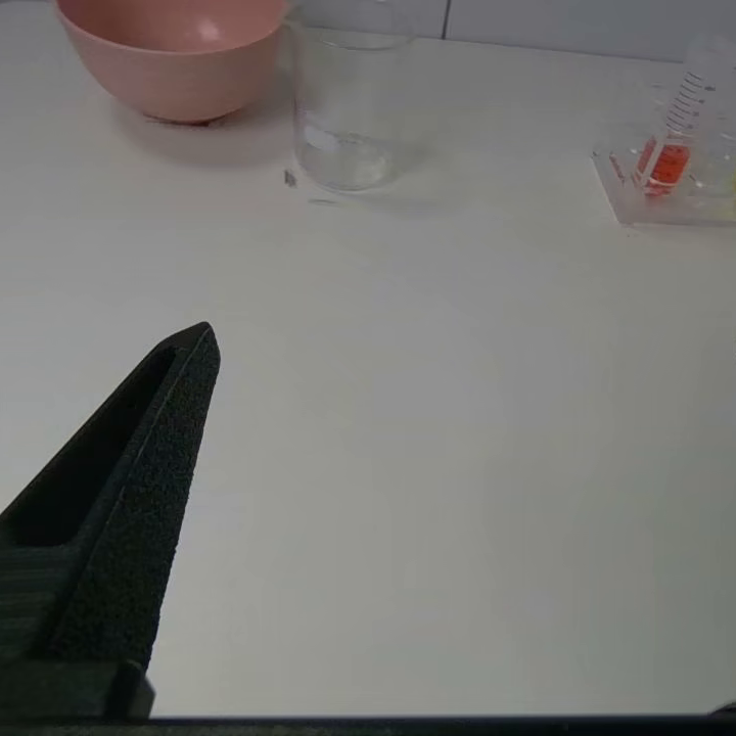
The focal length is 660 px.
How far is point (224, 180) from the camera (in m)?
0.44
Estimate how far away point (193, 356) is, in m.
0.11
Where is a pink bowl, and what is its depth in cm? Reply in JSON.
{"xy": [176, 54], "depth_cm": 39.9}
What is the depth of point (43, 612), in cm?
6.5
